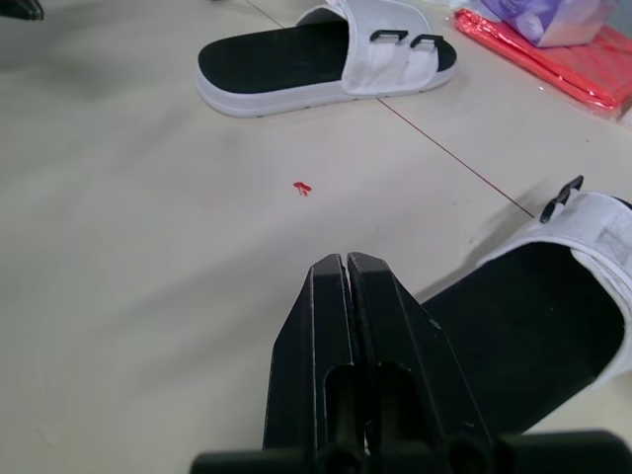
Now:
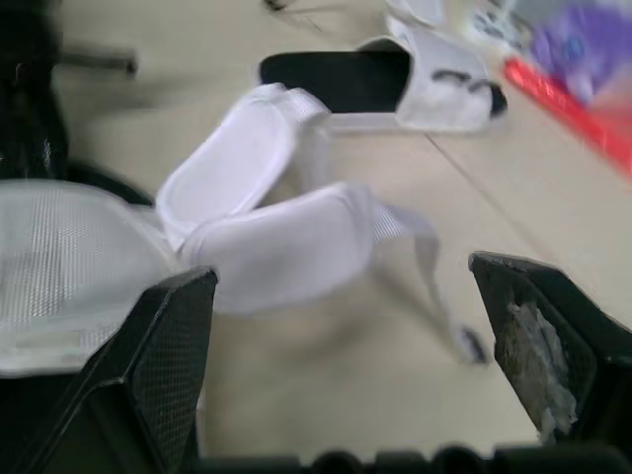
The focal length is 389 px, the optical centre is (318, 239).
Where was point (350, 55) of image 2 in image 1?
[292, 32]
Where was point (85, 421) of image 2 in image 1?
on the gripper
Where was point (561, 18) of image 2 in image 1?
out of view
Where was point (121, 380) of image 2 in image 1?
on the gripper
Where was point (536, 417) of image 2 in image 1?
on the gripper
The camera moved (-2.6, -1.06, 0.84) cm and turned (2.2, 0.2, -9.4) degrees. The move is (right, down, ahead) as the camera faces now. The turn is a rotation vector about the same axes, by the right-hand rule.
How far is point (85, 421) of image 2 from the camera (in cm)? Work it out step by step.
In image 1: it moves with the camera, so can't triangulate
Depth by eye ≈ 5.7 cm
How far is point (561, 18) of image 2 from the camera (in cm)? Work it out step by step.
In image 1: out of view, so can't triangulate
Depth by eye ≈ 47.4 cm
